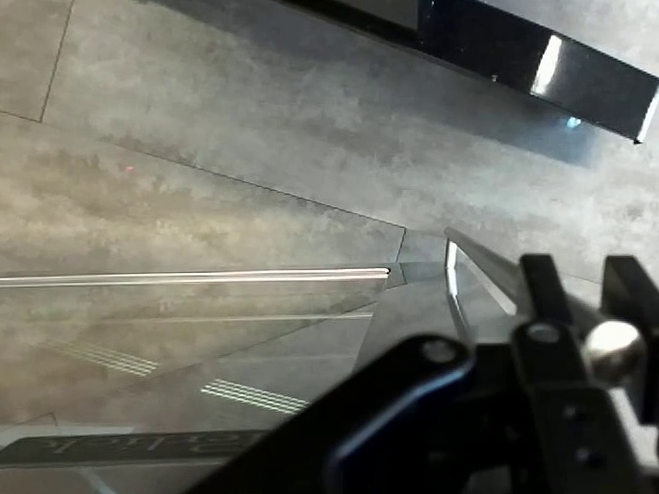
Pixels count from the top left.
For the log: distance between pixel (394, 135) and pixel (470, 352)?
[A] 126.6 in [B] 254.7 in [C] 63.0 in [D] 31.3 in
D
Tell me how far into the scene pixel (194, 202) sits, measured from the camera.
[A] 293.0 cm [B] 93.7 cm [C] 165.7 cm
B
